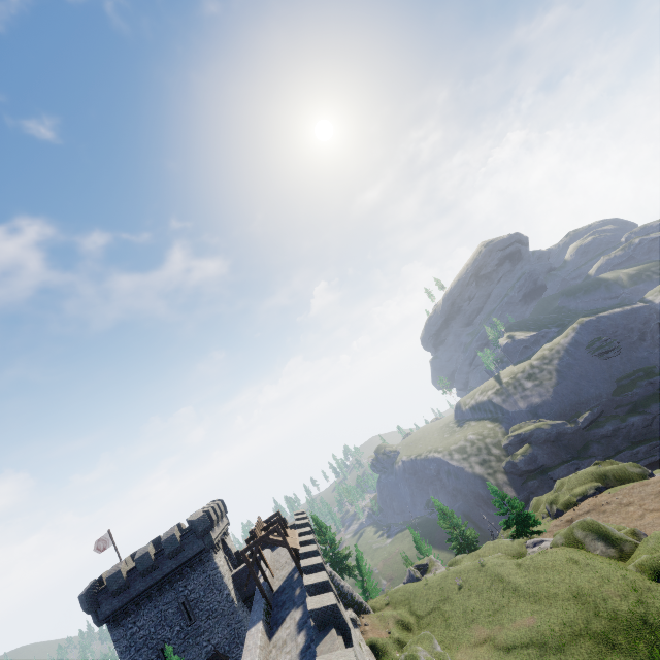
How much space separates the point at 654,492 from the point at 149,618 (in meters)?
57.3

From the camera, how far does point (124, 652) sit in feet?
94.0

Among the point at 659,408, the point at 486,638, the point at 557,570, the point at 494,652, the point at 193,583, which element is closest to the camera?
the point at 494,652

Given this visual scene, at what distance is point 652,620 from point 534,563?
10.2 metres

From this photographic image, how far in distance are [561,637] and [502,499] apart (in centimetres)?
2121

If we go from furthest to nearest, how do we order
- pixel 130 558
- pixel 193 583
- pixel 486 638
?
pixel 130 558, pixel 193 583, pixel 486 638

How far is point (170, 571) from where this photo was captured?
30.6 metres

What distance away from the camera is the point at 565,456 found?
7731 cm

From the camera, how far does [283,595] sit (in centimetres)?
2381

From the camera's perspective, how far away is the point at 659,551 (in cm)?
2459

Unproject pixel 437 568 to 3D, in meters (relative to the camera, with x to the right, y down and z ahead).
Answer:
(14.11, 31.27, 43.22)

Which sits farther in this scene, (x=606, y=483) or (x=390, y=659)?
(x=606, y=483)

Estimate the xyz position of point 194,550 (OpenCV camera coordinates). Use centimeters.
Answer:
(-1291, 2095, 3141)

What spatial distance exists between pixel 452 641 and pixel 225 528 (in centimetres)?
2540

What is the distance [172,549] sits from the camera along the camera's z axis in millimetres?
30781

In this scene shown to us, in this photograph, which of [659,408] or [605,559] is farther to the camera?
[659,408]

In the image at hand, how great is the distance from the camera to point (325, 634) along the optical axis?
1430 centimetres

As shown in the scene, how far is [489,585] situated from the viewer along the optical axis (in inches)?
1233

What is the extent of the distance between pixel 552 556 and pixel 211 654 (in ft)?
105

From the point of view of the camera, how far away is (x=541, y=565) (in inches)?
1171

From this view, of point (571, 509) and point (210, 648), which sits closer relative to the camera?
point (210, 648)

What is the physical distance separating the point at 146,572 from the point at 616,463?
208ft

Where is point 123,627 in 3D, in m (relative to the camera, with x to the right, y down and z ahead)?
(-18.30, 26.33, 29.20)
